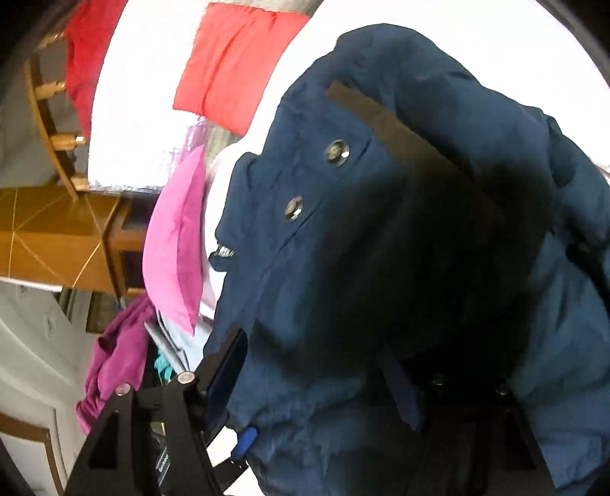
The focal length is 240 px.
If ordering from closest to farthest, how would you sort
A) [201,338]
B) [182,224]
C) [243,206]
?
[243,206]
[182,224]
[201,338]

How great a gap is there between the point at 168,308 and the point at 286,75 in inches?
20.20

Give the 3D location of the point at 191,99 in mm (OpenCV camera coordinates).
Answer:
(-353, -504, 499)

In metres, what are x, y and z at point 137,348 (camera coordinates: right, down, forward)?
(-0.571, 0.264, 0.587)

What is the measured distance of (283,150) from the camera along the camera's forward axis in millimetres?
177

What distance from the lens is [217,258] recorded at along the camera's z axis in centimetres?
27.8

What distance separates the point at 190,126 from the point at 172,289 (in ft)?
1.92

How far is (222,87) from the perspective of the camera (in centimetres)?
43.8

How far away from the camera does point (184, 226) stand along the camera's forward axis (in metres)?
0.41

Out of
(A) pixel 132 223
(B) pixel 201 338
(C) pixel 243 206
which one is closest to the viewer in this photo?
(C) pixel 243 206

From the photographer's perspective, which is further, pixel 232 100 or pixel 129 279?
pixel 129 279

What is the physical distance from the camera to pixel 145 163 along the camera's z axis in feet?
2.15

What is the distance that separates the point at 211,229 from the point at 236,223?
0.23 metres

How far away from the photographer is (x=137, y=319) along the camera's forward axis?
68.8 cm

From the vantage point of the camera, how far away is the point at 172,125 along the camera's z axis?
1.945 feet

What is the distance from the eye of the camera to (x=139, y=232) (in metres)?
0.72

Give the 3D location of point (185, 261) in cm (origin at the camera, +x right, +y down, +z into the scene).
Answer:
(-25.4, -1.4, 43.2)

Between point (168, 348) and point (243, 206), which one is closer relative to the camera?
point (243, 206)

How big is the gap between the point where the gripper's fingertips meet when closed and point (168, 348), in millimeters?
704

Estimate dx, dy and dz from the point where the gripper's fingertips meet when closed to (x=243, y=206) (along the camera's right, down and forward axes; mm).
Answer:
(-75, -104, 116)

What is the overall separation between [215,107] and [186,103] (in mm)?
144

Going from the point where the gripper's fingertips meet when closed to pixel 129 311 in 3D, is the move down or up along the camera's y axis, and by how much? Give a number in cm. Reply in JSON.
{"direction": "down", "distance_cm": 14.2}

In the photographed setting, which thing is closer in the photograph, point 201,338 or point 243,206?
point 243,206

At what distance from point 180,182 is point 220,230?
0.21 m

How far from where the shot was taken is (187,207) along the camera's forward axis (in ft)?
1.32

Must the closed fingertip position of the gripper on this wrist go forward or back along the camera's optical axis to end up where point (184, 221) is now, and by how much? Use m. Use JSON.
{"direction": "forward", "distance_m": 0.280}

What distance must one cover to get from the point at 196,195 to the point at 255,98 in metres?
0.26
